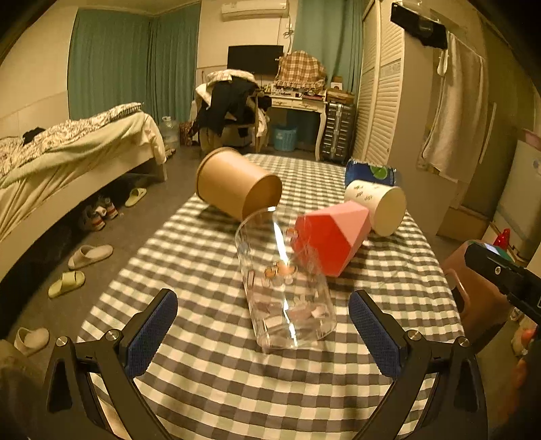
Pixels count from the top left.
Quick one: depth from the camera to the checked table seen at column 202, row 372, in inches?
4.5in
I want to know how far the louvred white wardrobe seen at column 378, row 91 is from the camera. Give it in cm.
126.9cm
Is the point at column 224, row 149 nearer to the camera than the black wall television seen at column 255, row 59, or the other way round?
the point at column 224, row 149
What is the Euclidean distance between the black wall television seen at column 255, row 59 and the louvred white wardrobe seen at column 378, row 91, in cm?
158.0cm
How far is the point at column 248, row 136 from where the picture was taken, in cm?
223.6cm
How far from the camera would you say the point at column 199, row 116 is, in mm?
1612mm
